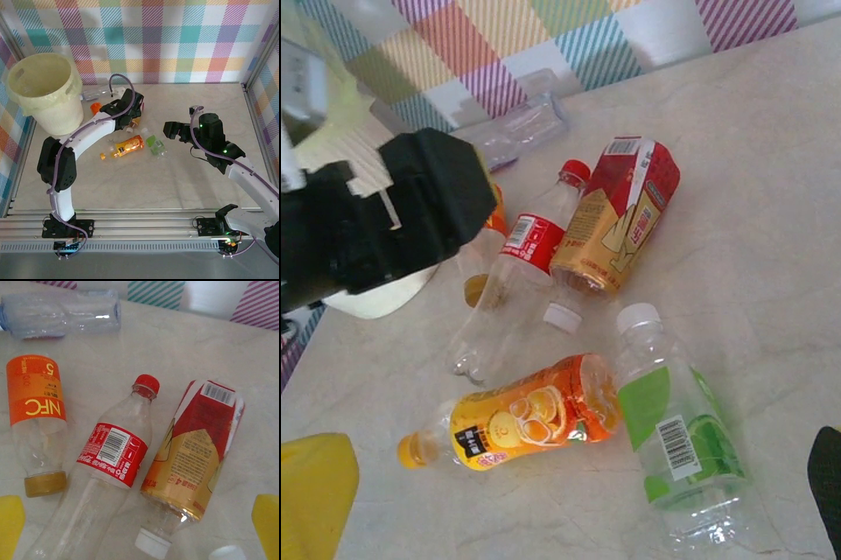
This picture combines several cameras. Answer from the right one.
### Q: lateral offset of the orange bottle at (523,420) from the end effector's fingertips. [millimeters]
40 mm to the left, more or less.

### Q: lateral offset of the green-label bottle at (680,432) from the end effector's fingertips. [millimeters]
59 mm to the right, more or less.

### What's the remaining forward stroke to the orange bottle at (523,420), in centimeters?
Around 18 cm forward.

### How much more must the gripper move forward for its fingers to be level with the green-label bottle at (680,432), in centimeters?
About 13 cm along the axis.

